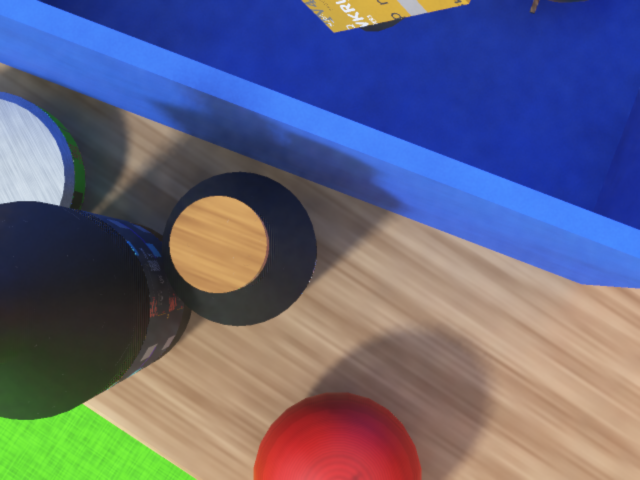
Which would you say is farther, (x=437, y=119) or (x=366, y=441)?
(x=437, y=119)

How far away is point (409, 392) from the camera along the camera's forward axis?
1.936 ft

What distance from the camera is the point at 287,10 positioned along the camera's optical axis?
591mm

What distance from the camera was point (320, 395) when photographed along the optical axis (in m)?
0.552

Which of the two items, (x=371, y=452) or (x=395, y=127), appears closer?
(x=371, y=452)

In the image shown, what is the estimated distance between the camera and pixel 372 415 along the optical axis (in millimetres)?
536

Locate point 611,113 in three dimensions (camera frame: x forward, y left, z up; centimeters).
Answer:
(59.0, -14.7, 6.4)

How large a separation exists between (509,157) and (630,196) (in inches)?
3.25

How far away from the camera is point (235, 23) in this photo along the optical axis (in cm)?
59.1

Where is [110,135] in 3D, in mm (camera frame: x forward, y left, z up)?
(593, 106, 53)

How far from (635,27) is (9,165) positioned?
0.318m

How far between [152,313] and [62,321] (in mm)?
82

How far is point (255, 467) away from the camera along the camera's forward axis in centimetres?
54.4

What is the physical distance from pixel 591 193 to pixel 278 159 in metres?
0.166

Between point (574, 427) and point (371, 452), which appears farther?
point (574, 427)

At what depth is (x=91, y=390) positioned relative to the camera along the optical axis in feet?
1.314

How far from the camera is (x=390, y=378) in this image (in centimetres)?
59.0

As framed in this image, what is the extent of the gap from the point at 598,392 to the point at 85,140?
0.948ft

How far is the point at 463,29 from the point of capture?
1.939 ft

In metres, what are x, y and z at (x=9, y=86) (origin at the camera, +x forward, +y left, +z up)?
(0.593, 0.158, 0.078)

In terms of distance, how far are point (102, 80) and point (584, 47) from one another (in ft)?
0.832
